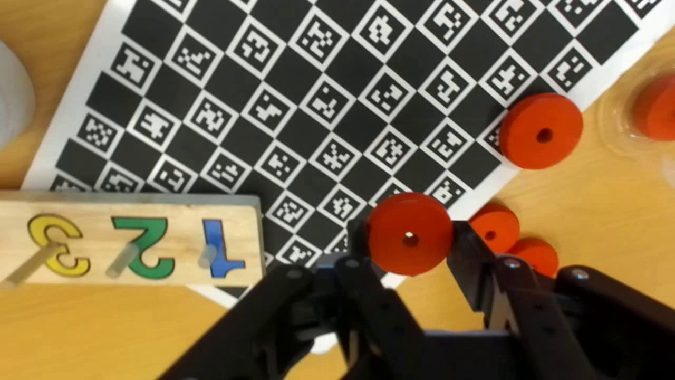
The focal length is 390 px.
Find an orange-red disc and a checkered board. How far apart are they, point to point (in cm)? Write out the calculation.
Orange-red disc: at (408, 219), depth ~ 15.8 cm
Checkered board: at (319, 104), depth ~ 18.4 cm
Difference in the image plane ~ 6.5 cm
Depth difference = 18.4 - 15.8 = 2.6 cm
Distance = sqrt(difference in the image plane**2 + depth difference**2) = sqrt(6.5**2 + 2.6**2) = 7.0 cm
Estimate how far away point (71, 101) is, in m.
0.182
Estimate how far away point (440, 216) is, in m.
0.158
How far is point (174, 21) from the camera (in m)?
0.167
